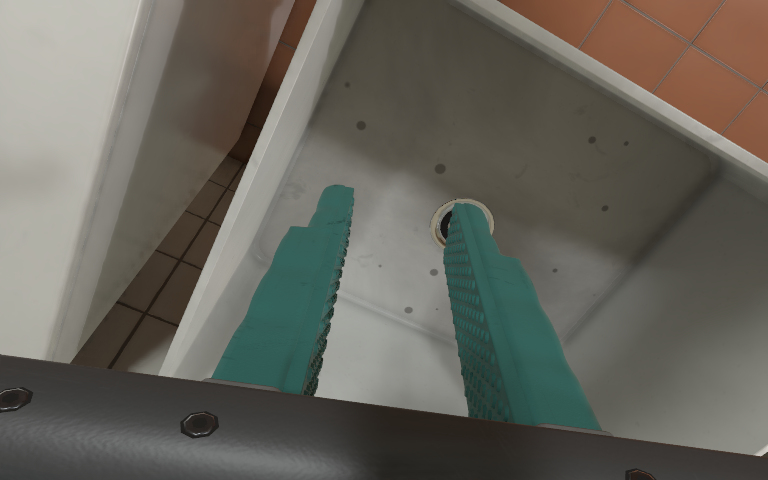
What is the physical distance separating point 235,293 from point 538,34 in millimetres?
520

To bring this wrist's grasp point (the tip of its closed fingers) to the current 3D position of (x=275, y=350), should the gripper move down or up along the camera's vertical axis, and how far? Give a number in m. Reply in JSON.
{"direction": "down", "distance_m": 0.027}

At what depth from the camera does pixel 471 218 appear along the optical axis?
0.188 metres

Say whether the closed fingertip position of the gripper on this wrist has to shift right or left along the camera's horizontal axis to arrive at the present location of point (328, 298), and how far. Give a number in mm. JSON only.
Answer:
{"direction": "left", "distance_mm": 20}

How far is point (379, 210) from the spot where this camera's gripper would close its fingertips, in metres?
0.552

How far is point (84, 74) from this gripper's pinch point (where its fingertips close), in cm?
29.2

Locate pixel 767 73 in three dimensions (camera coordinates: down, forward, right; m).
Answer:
(-0.363, 1.186, 0.835)

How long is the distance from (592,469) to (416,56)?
63.4cm

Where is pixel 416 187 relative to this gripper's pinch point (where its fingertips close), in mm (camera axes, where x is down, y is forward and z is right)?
(-65, 532, 38)

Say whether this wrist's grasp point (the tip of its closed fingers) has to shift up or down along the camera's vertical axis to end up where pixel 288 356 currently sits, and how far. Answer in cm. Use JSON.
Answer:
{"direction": "down", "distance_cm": 2.8}

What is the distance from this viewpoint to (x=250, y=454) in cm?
6.7

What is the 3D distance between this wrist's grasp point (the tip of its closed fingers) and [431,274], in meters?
0.608

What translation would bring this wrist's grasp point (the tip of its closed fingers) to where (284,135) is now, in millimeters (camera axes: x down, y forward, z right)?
(-85, 267, -93)

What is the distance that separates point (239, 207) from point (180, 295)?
1.689ft

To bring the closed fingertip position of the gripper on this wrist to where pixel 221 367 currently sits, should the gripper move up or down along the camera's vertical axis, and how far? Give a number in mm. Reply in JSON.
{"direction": "down", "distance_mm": 29}

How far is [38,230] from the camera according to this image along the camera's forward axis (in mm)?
440

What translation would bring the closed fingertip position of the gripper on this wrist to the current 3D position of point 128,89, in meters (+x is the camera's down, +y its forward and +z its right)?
(-0.105, 0.194, -0.195)

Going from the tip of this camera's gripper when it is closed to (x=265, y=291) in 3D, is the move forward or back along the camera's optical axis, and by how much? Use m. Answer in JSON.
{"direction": "back", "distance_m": 0.085}

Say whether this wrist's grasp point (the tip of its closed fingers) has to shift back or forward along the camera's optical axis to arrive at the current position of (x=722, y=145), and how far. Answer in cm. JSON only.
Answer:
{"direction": "forward", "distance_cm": 17.2}

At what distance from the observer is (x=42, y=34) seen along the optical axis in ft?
1.193
